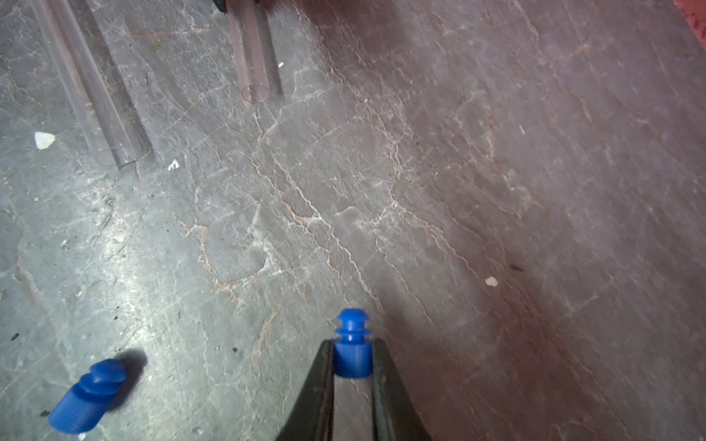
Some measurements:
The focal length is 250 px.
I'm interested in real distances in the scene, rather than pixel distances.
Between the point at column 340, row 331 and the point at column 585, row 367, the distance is 15.4 cm.
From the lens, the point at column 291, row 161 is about 14.0 cm away.
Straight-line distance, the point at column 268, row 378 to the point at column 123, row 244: 9.2 cm.
